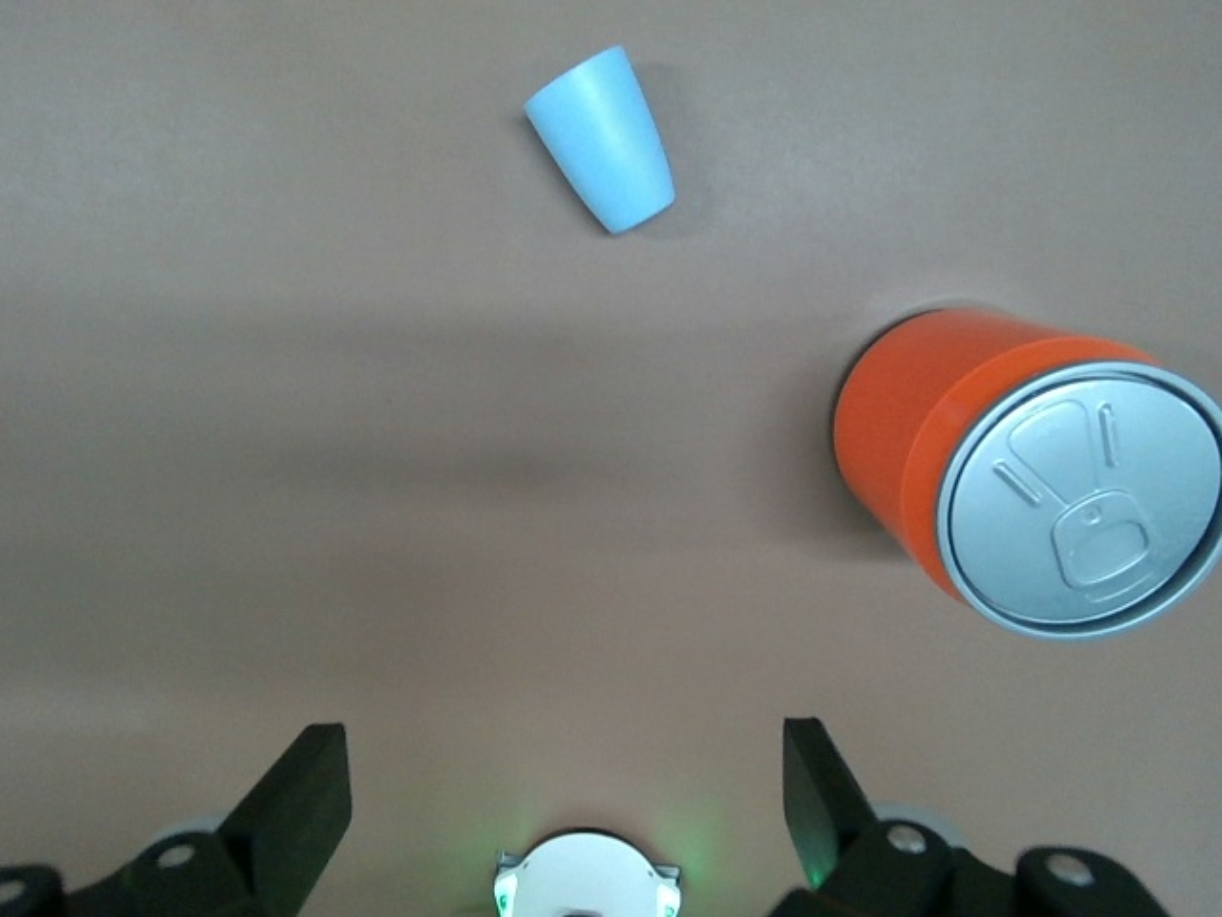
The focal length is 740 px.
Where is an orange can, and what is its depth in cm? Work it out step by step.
Pixel: (1037, 463)
Edge pixels: (993, 618), (1066, 331)
Size in the image = √((1066 − 993)² + (618 − 331)²) = 296 px
Actual size ≈ 16.9 cm
Depth = focal length × actual size ÷ size in the image = 740 × 16.9 ÷ 296 = 42.2 cm
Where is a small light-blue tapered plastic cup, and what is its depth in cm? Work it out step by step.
Pixel: (592, 119)
Edge pixels: (568, 70), (651, 216)
Size in the image = √((651 − 568)² + (216 − 70)²) = 168 px
Actual size ≈ 10.6 cm
Depth = focal length × actual size ÷ size in the image = 740 × 10.6 ÷ 168 = 46.7 cm
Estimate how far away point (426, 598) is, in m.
0.663
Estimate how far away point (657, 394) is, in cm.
60.1
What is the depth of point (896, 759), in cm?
69.5
